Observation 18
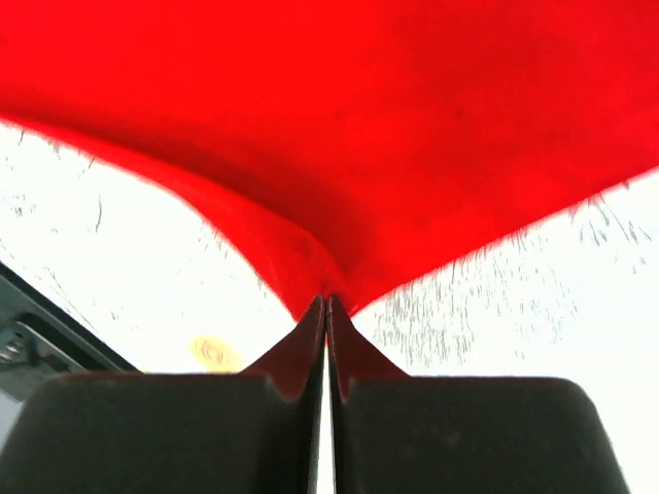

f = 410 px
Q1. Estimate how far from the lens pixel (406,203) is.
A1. 16.8 cm

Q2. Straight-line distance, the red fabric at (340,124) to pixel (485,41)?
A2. 5.6 cm

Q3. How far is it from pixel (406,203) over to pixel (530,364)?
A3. 11.1 cm

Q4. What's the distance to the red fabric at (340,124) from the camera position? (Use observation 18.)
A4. 15.5 cm

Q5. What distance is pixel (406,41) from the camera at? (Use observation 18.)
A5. 13.4 cm

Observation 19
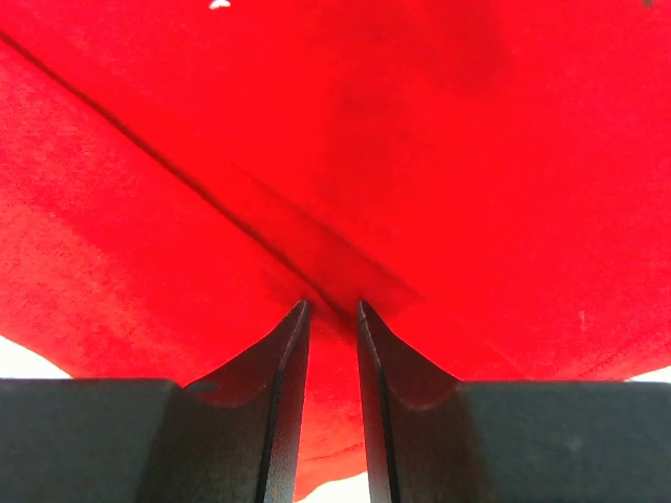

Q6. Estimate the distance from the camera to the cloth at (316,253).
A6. 13.5 cm

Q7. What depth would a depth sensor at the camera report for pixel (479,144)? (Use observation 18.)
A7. 14.9 cm

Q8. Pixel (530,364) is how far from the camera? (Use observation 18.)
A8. 20.4 cm

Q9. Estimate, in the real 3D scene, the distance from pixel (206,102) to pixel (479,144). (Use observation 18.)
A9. 10.7 cm

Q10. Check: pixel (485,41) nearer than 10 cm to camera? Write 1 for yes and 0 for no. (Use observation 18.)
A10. 0

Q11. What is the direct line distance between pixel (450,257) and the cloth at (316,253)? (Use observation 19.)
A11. 4.3 cm

